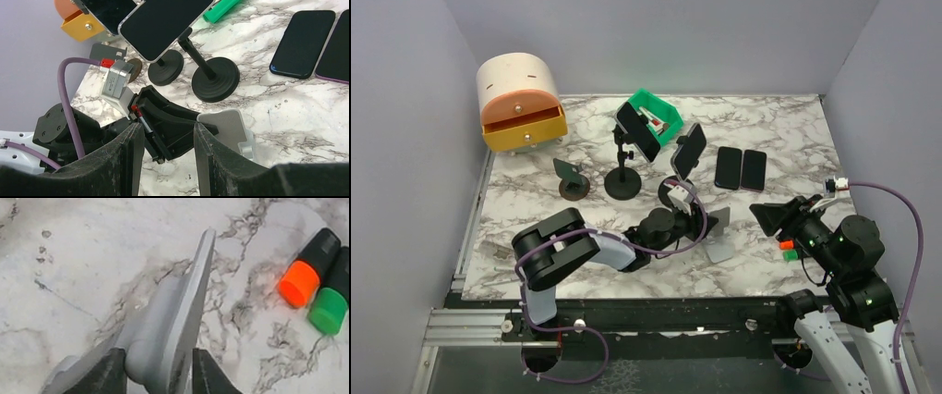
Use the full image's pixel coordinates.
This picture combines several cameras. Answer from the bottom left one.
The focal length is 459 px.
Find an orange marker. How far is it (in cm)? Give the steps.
Position in the image: (305, 275)
Edges: (296, 258), (323, 275)
Size in pixels = √((323 - 296)² + (275 - 258)²) = 32 px
Real size ≈ 2.5 cm
Depth = focal length · real size / size in pixels = 459 · 2.5 / 32 = 35.9 cm
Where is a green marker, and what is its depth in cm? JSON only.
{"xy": [331, 302], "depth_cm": 35.6}
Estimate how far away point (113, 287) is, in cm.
27.8
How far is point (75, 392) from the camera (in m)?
0.104
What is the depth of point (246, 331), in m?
0.317
